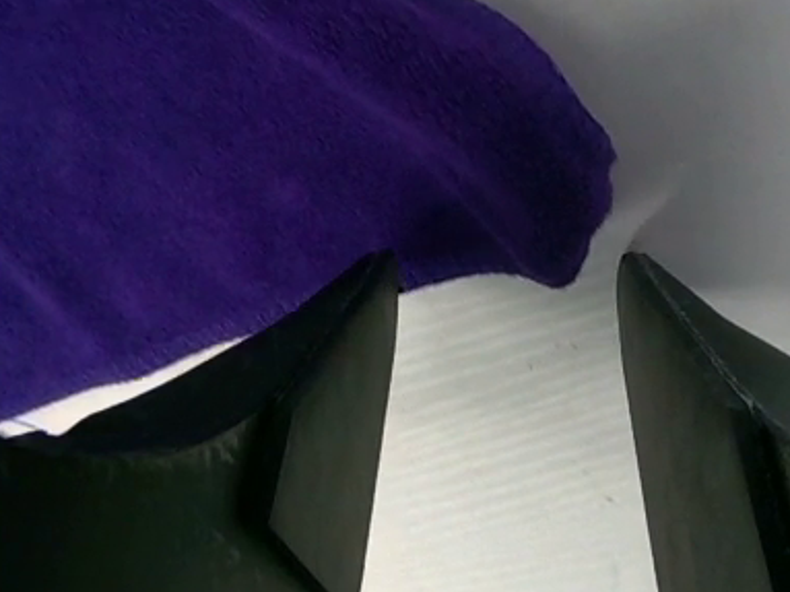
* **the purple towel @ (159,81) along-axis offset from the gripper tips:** 26mm.
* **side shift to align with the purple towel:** Left by 64mm.
